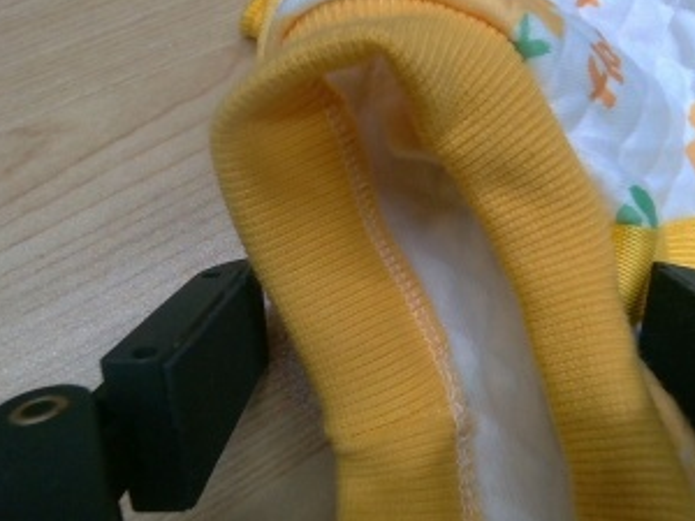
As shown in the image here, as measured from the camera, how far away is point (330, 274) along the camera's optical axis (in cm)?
8.2

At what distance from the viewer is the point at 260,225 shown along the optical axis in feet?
0.26

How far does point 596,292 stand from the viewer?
6.4 cm

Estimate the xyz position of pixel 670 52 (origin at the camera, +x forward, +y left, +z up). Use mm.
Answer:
(109, -75, 49)

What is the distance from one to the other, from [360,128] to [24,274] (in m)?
0.08

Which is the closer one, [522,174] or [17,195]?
[522,174]

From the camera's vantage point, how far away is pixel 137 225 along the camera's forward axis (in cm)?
11.4

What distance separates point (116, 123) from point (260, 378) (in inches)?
2.71

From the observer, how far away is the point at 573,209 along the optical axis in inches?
2.48

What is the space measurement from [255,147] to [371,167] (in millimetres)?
18

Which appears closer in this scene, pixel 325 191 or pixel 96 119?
pixel 325 191

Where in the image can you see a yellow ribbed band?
(318, 272)

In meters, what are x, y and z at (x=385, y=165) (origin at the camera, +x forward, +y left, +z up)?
(0.082, -0.006, 0.015)

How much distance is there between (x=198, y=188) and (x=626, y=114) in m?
0.09

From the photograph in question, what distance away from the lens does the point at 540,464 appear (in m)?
0.08

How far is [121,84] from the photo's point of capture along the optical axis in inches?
4.96

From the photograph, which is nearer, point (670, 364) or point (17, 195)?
point (670, 364)

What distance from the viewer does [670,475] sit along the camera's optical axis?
6.1 cm
